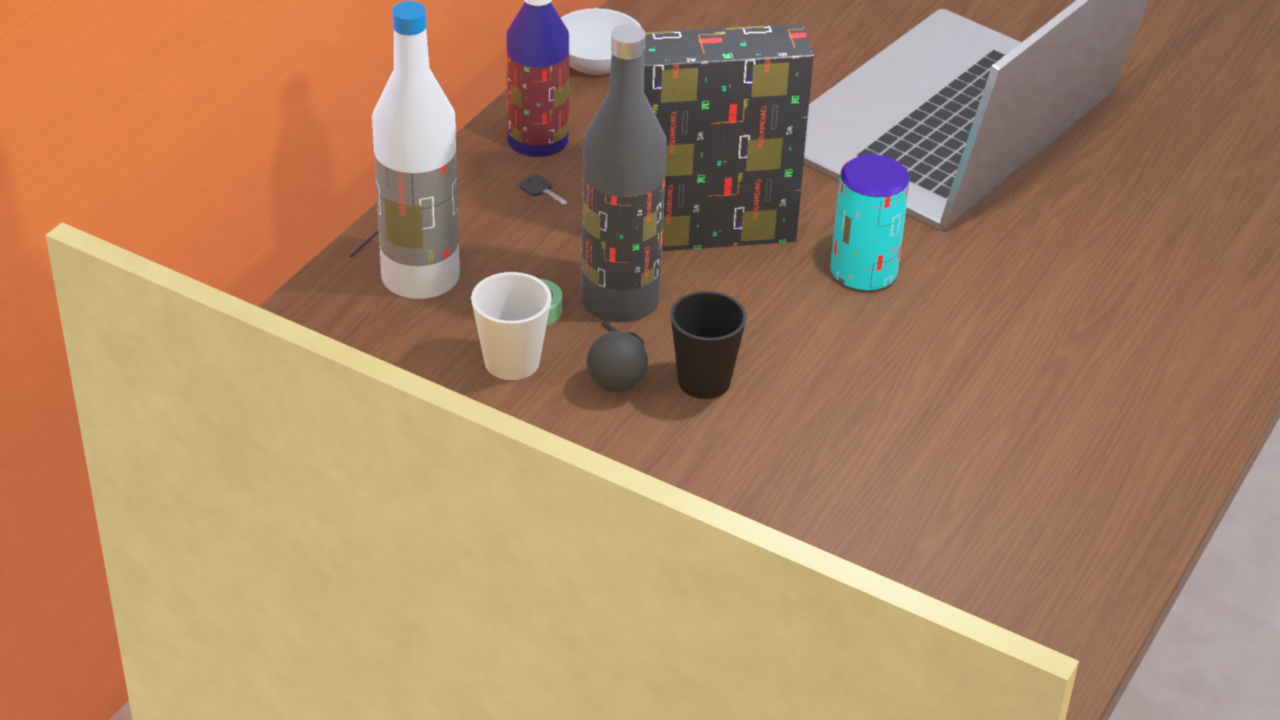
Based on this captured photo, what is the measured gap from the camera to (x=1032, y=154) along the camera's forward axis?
7.874ft

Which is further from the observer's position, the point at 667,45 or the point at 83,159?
the point at 83,159

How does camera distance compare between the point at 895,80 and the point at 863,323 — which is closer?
the point at 863,323

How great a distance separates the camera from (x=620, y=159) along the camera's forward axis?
206.7 cm

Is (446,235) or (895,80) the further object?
(895,80)

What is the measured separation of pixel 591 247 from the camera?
214.7cm

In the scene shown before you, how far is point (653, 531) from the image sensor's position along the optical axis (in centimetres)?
169.5

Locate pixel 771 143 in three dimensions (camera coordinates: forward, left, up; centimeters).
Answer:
(220.6, -12.6, 20.8)

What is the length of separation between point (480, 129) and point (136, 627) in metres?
0.63

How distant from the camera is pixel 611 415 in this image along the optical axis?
6.864ft

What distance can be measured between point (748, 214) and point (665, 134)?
5.29 inches

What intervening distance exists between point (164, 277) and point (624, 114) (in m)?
0.45

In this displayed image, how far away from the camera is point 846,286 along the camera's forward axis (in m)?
2.24

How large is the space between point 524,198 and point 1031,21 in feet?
2.18

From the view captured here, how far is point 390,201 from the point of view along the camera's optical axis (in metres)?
2.14

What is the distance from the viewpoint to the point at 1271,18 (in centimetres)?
262.9

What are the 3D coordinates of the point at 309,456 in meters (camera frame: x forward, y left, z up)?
(1.870, 0.269, -0.079)
